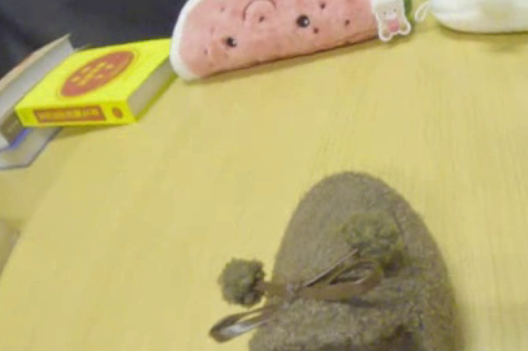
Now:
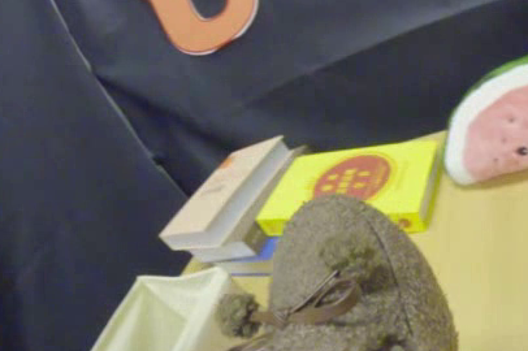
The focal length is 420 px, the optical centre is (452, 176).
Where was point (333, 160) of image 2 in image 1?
[95, 55]
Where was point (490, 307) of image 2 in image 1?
[123, 200]
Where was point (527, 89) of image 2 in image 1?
out of view
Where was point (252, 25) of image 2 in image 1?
out of view
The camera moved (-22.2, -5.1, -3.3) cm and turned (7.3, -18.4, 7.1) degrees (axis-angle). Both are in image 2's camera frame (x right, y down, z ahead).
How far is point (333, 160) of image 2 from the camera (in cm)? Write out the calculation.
In image 1: (95, 55)
Lens distortion: too large to triangulate
Estimated depth ≈ 67.2 cm
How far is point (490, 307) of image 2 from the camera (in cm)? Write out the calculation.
In image 1: (123, 200)
Lens distortion: too large to triangulate
Estimated depth ≈ 39.5 cm
